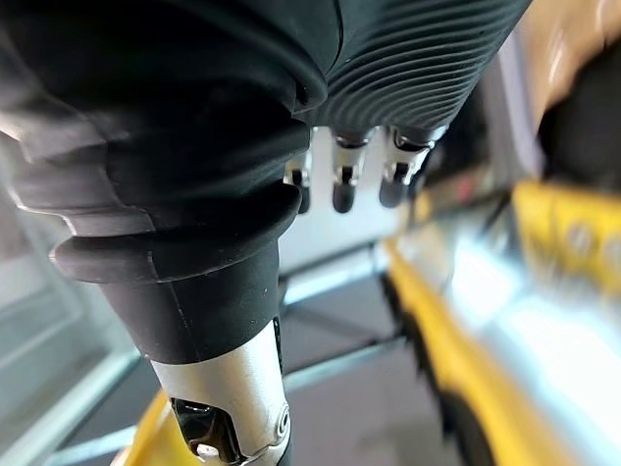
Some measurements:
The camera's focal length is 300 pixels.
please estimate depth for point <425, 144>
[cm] 14.5cm.
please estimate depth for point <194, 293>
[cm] 7.1cm.
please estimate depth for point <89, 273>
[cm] 6.1cm.
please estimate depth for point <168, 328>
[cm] 7.4cm.
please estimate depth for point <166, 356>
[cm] 7.9cm.
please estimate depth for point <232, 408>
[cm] 8.5cm.
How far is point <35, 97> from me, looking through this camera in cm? 4.2cm.
